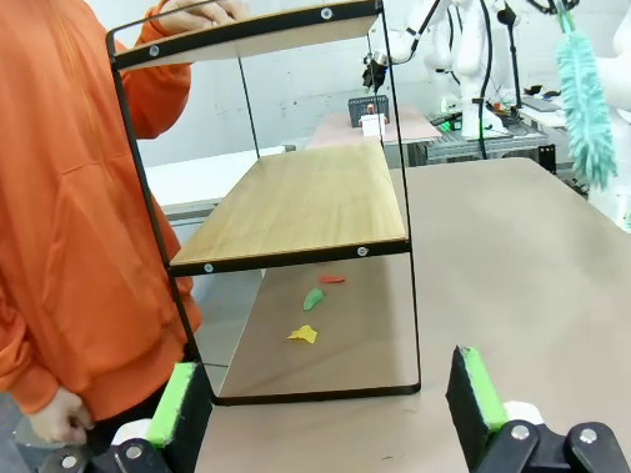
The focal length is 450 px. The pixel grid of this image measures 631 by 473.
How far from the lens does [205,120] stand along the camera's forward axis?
3011mm

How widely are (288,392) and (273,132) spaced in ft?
11.216

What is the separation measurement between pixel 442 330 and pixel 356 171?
0.698 feet

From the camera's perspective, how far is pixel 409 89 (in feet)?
10.552

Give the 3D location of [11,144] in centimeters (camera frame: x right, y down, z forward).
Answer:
(-29.6, -9.0, 36.8)

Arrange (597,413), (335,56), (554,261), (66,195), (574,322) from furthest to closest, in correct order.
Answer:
(335,56) → (554,261) → (574,322) → (66,195) → (597,413)

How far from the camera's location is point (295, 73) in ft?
11.481

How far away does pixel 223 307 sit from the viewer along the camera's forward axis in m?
0.639

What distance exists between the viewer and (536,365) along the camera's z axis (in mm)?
407

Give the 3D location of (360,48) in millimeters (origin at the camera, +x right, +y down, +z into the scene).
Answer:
(372, -1506, 3405)

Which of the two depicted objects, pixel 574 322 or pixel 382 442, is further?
pixel 574 322

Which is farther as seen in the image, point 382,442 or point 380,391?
point 380,391

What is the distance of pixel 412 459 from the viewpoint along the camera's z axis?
0.333 meters

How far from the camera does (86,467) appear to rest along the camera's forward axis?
0.284ft

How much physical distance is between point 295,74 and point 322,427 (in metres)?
3.460

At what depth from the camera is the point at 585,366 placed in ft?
1.272

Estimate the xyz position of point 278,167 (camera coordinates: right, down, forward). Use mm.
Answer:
(-52, -96, 625)

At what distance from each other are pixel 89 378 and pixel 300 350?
241 mm

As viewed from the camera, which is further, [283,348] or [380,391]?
[283,348]

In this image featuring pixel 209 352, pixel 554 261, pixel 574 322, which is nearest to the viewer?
pixel 574 322

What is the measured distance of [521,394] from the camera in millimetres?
375

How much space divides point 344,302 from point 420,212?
12.51 inches

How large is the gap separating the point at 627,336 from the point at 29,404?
65.2 cm
